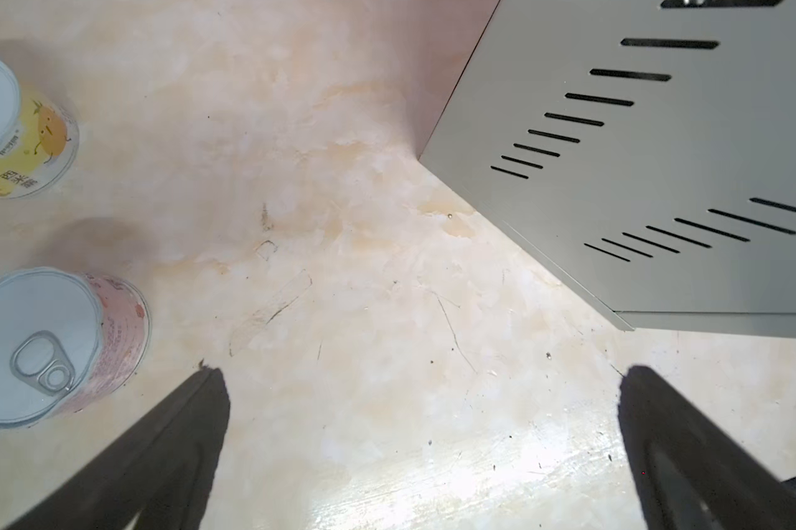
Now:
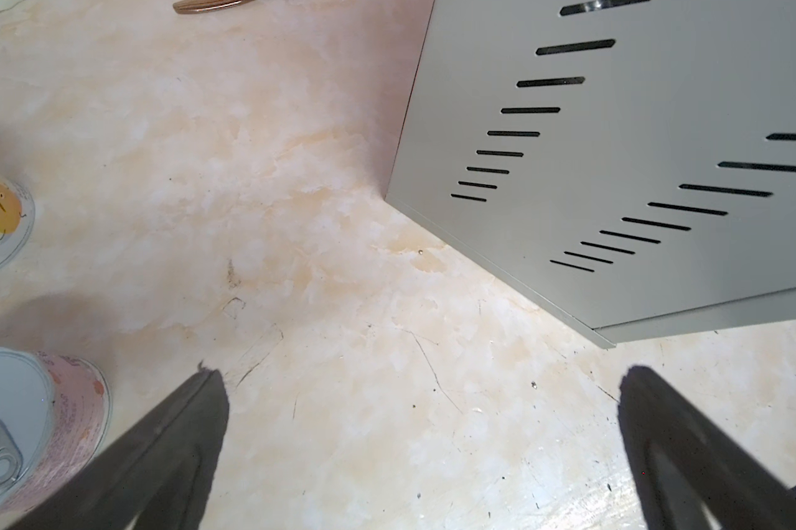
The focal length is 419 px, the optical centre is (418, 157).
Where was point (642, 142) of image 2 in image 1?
[720, 150]
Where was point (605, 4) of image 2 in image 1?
[716, 3]
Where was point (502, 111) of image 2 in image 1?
[567, 95]
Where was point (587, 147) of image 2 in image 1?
[654, 145]
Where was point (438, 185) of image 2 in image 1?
[480, 156]
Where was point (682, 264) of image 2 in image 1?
[729, 270]
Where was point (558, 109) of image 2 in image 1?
[631, 103]
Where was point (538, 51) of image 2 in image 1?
[623, 41]
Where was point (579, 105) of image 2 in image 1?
[653, 104]
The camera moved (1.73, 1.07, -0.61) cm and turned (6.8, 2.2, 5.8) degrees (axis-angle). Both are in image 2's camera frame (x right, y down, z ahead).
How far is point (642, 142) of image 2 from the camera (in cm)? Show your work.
In image 1: (720, 150)
Lens distortion: small
With the camera's turn undone = (720, 150) rotated by (-6.8, -2.2, -5.8) degrees = (697, 170)
Disparity in x = 697 - 642 = 55 px
Pixels from centre = 697 - 418 = 279 px
Depth = (focal length × move right - pixels from centre × move ahead) / disparity = (419 × 1.73 - 279 × (-0.61)) / 55 = (724.87 - (-170.19)) / 55 = 895.06 / 55 = 16.3 cm
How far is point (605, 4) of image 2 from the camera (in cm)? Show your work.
In image 1: (716, 3)
Lens distortion: small, but non-square pixels can throw off triangulation
Depth by eye ≈ 13.1 cm
